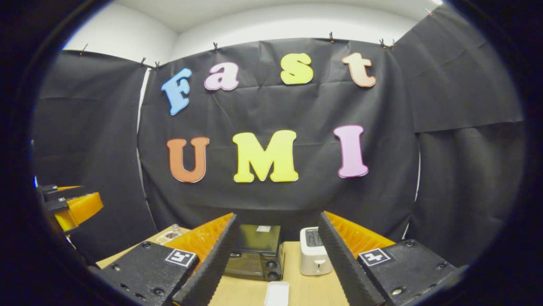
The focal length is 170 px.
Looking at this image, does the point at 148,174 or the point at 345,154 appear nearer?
the point at 345,154

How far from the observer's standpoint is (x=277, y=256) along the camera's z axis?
0.402 metres

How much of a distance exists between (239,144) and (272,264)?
713 mm

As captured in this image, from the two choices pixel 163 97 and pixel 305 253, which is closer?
pixel 305 253

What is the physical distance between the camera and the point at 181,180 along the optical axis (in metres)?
0.951

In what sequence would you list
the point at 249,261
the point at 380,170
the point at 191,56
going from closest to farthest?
the point at 249,261 < the point at 380,170 < the point at 191,56

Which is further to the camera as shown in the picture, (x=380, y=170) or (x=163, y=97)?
(x=163, y=97)

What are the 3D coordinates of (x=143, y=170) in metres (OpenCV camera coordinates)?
(-0.980, 0.152, 0.985)

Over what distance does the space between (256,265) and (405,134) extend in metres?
1.034

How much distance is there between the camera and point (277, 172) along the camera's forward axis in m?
0.891

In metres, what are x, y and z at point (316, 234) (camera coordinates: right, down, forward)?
(0.176, 0.362, 0.562)

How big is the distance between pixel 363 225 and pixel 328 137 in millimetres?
624

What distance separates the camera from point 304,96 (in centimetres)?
87.1

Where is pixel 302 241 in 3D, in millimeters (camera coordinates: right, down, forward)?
(112, 373, 526)

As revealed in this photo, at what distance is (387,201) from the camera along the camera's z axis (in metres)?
0.755

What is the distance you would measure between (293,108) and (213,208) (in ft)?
2.650

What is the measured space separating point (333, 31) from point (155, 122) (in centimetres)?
154.5

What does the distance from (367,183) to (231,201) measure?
77.7 cm

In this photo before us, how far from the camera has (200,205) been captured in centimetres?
92.1

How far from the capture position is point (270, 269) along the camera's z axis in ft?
1.295

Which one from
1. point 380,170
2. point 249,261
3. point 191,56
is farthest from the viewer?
point 191,56

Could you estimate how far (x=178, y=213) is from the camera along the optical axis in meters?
0.933

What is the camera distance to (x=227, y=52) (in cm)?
93.1
